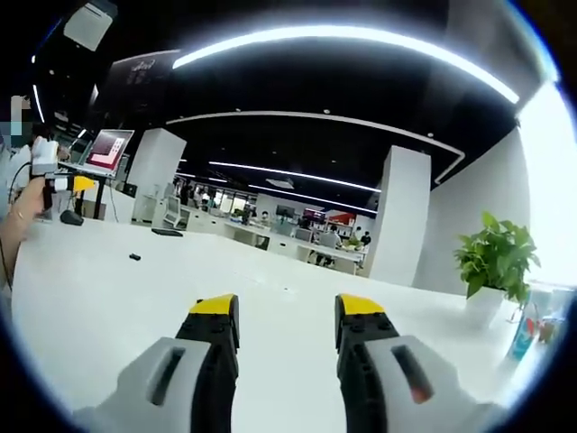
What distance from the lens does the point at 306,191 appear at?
174.36 inches

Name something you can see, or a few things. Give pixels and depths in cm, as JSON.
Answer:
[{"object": "counter", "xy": [270, 298], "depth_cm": 40.4}]

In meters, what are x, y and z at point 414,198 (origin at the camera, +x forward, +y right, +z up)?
(2.258, 1.786, 0.234)

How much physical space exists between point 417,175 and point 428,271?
62.35 inches

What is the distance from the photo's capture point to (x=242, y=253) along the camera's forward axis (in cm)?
82.0

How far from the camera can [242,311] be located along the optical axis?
0.980 feet

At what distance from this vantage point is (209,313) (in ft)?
0.269

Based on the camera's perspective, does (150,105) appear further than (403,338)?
Yes

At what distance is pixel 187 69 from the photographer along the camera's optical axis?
1.882 meters

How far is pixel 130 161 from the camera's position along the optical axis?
3.578m

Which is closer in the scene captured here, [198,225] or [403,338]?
[403,338]

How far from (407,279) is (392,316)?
91.57 inches

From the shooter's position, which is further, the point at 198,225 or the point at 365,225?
the point at 365,225

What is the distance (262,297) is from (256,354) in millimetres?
204

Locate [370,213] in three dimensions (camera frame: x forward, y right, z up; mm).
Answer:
(4178, 1924, 49)

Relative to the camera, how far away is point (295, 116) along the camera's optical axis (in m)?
2.772

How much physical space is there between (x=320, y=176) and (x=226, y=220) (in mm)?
2463

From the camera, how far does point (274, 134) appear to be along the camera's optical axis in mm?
3458
